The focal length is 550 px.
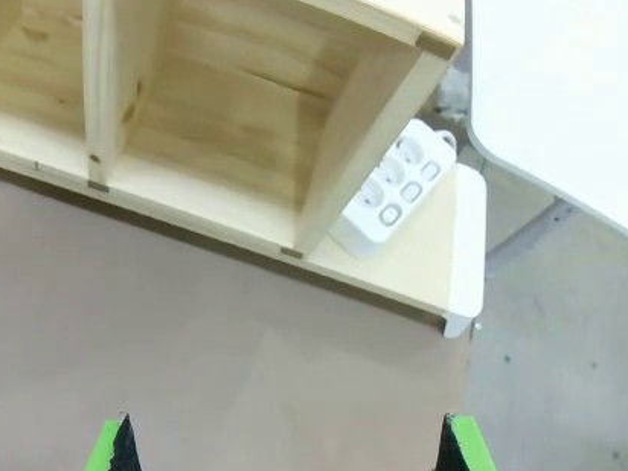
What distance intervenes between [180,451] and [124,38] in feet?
1.145

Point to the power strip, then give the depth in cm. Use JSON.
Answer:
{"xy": [394, 188], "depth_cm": 55.3}

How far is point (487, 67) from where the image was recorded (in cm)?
88.9

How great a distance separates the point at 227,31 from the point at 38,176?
0.234 meters

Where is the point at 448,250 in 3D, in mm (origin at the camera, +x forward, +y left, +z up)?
(589, -146, -15)

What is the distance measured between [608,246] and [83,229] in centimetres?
227.1

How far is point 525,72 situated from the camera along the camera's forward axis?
93.1 cm

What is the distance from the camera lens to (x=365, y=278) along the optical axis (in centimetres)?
54.0

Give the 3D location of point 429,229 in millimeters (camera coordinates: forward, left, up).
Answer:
(595, -125, 7)

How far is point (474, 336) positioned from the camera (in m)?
1.732

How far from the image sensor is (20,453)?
1.334 ft

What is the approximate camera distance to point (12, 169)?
482 millimetres

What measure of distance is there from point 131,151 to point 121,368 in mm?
202

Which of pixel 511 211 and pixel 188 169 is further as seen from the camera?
pixel 511 211

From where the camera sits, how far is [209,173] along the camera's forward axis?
1.690ft

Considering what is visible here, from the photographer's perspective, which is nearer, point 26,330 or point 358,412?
point 26,330

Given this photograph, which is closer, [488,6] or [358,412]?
[358,412]

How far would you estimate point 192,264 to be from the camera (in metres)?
0.542
